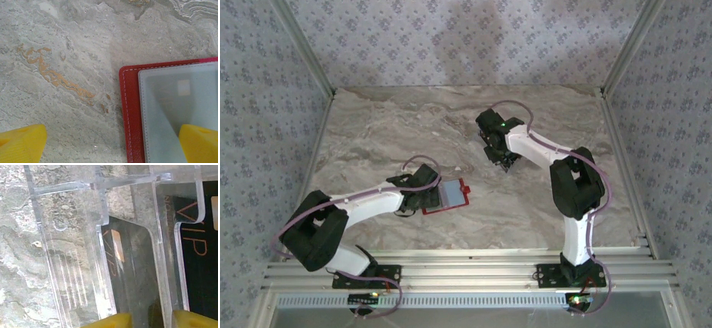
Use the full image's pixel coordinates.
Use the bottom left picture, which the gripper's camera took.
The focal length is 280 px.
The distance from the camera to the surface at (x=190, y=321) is 82 millimetres.
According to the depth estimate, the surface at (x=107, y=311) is 160 millimetres from the camera.
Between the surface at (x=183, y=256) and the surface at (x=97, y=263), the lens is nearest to the surface at (x=183, y=256).
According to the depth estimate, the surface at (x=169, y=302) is 100 millimetres from the camera.
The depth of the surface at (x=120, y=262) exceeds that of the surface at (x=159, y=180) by 21 millimetres.
